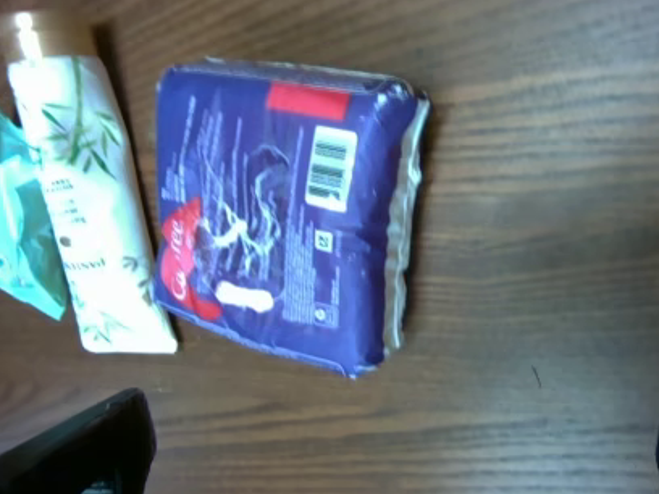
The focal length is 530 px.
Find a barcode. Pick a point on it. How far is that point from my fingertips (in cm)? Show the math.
Where the fingertips would meet: at (401, 419), depth: about 9.5 cm
Barcode: at (330, 173), depth: about 21.8 cm
Ahead = object depth - fingertip depth = 21.8 - 9.5 = 12.3 cm
Right of the fingertips: about -3.0 cm
Down from the fingertips: about -5.7 cm
Straight-line distance = sqrt(ahead^2 + right^2 + down^2) = sqrt(12.3^2 + (-3.0)^2 + (-5.7)^2) = 13.9 cm
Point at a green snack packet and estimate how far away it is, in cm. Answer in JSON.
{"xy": [13, 252], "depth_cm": 33.9}
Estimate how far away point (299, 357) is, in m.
0.241
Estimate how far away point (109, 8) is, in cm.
32.4
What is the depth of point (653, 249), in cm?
22.9
